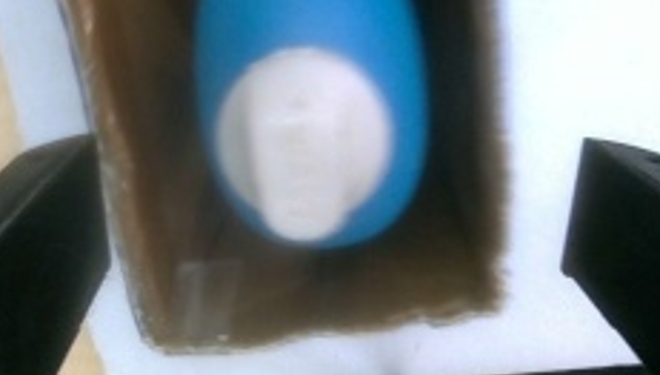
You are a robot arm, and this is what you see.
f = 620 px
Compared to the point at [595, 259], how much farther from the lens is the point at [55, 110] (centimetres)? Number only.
22.3
